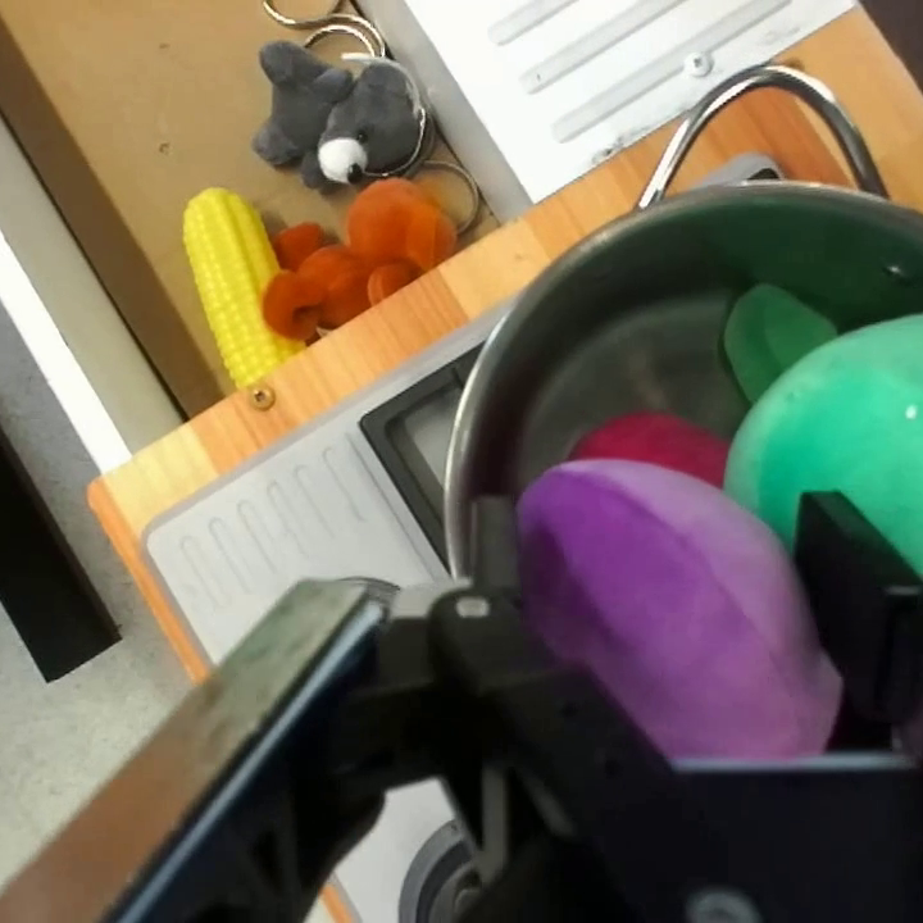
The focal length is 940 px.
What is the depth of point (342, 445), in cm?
27.6
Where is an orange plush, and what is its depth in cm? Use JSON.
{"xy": [344, 277], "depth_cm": 34.1}
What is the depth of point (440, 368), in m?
0.273
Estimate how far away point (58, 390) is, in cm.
31.4
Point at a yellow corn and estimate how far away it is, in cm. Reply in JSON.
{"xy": [223, 232], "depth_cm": 35.8}
